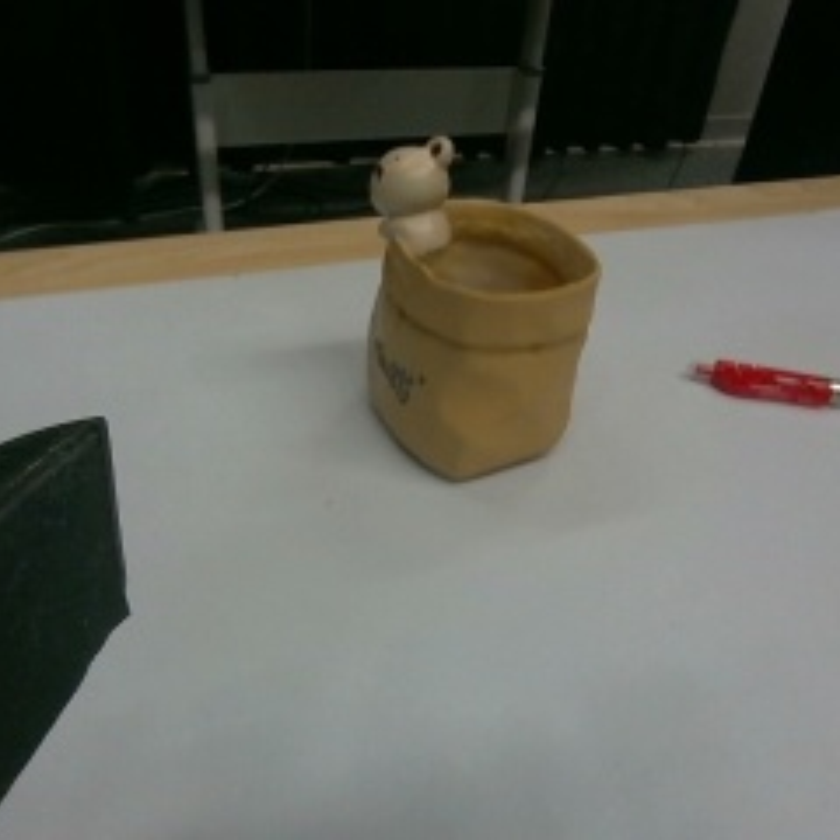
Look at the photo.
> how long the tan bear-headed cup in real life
approx. 10.7 cm
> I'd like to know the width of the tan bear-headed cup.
approx. 7.5 cm
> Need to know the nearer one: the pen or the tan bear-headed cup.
the tan bear-headed cup
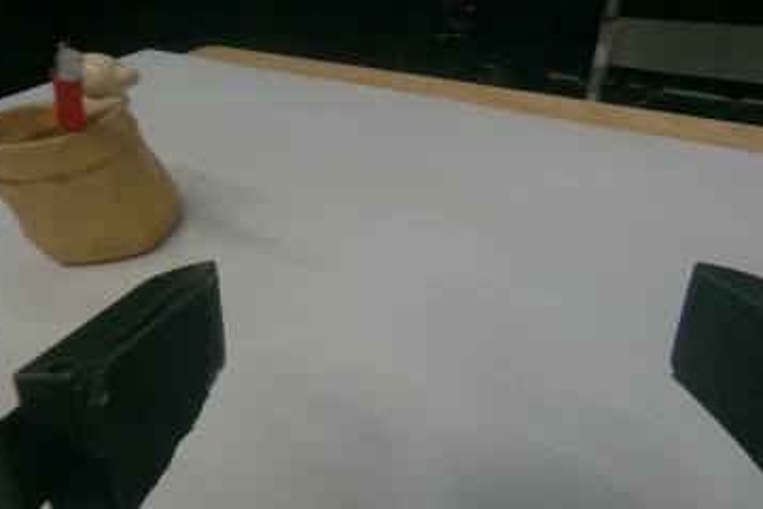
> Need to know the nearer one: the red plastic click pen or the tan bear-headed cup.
the red plastic click pen
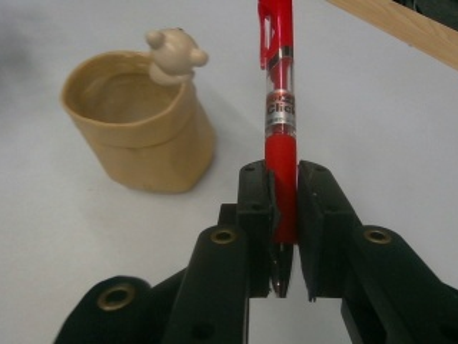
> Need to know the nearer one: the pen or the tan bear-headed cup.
the pen
